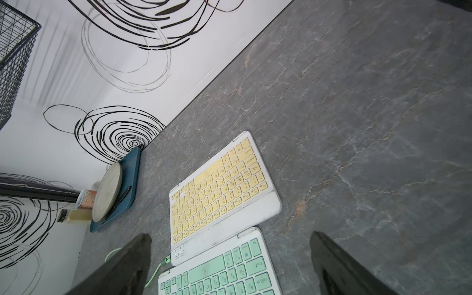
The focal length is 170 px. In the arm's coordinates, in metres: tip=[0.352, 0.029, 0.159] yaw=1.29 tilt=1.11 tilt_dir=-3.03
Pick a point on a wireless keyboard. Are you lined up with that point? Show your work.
Wireless keyboard: at (227, 198)
Where the gripper would land if lowered vertically: (306, 245)
Error right in the picture ~ -0.118 m
Error up in the picture ~ 0.066 m
Picture right, in the arm's axes = (cos(yaw), sin(yaw)) = (cos(1.29), sin(1.29)) = (0.277, 0.961)
Picture up, in the arm's axes = (-sin(yaw), cos(yaw)) = (-0.961, 0.277)
Move = error right * picture right + error up * picture up = -0.118 * (0.277, 0.961) + 0.066 * (-0.961, 0.277) = (-0.096, -0.095) m
New position = tip + move = (0.352, 0.029) + (-0.096, -0.095) = (0.256, -0.066) m
Length of the move = sqrt((-0.096)**2 + (-0.095)**2) = 0.135 m
Lined up (within 0.02 m)? 0.135 >= 0.02, so no
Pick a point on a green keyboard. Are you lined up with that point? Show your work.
Green keyboard: at (238, 272)
Where the gripper would land if lowered vertically: (306, 245)
Error right in the picture ~ -0.098 m
Error up in the picture ~ -0.031 m
Picture right, in the arm's axes = (cos(yaw), sin(yaw)) = (cos(1.29), sin(1.29)) = (0.277, 0.961)
Picture up, in the arm's axes = (-sin(yaw), cos(yaw)) = (-0.961, 0.277)
Move = error right * picture right + error up * picture up = -0.098 * (0.277, 0.961) + (-0.031) * (-0.961, 0.277) = (0.003, -0.103) m
New position = tip + move = (0.352, 0.029) + (0.003, -0.103) = (0.355, -0.074) m
Length of the move = sqrt(0.003**2 + (-0.103)**2) = 0.103 m
Lined up (within 0.02 m)? 0.103 >= 0.02, so no
